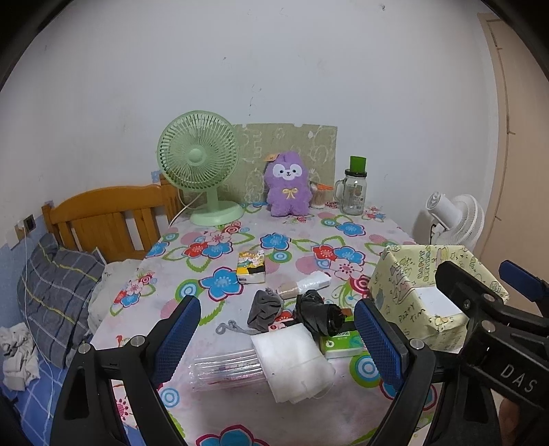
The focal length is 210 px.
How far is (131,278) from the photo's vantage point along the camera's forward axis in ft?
1.210

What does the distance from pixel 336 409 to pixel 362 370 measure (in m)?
0.064

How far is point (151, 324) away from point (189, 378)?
0.122 metres

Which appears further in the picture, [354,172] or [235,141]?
[354,172]

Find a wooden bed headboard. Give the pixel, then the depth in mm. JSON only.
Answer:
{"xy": [113, 220], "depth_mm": 701}

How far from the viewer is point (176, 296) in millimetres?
336

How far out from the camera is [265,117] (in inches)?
24.28

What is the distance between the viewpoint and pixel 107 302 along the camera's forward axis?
1.319 feet

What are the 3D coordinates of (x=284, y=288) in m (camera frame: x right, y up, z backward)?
(0.013, -0.079, -0.339)

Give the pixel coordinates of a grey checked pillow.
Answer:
(55, 295)

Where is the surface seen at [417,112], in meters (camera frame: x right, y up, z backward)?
(0.569, 0.519, -0.597)

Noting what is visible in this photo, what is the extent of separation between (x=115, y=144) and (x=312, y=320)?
89.2 centimetres

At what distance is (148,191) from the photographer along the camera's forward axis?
0.661 metres

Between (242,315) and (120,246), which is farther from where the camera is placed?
(120,246)

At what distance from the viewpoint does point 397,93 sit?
566 mm

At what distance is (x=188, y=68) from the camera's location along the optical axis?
496 millimetres

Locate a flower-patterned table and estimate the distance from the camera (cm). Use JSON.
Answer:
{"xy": [302, 240], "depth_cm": 50.9}

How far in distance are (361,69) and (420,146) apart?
15.51 inches

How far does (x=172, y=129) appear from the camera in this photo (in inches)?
16.37

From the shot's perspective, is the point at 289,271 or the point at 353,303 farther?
the point at 289,271
